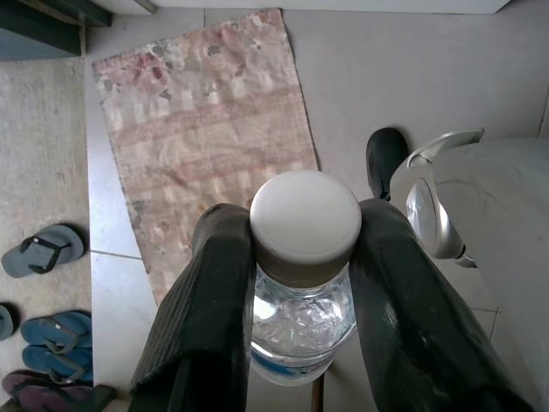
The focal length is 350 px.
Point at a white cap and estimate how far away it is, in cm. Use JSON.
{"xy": [305, 218], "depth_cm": 8.1}
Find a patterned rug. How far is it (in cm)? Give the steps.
Pixel: (204, 107)
Endpoints: (121, 181), (308, 129)
Apparent span = sqrt((308 - 121)^2 + (181 - 129)^2) = 194 px
Real span ≈ 40.3 cm
Distance from the camera = focal length * real span / apparent span = 350 * 40.3 / 194 = 72.7 cm
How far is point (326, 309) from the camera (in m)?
0.108
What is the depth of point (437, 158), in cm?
27.6
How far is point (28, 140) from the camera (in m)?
0.816
